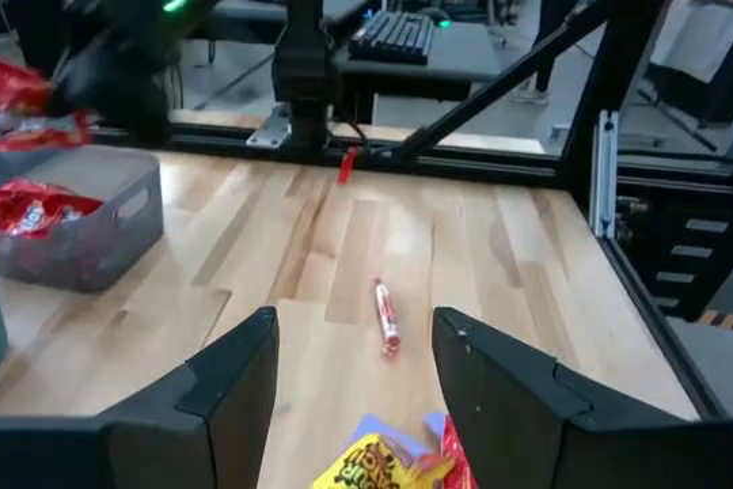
The move that takes the tool tip to the yellow candy packet at <375, 466>, in its own frame, is 2.2 cm right, 14.5 cm down and 9.5 cm forward.
In the eye-in-hand camera, the up/down gap between the gripper's aim and the red packet at <2, 124> is 3.3 cm up.
The approach depth from the fingertips to the red packet at <2, 124> is about 22.5 cm.
Relative to the gripper, the red packet at <2, 124> is on the left.
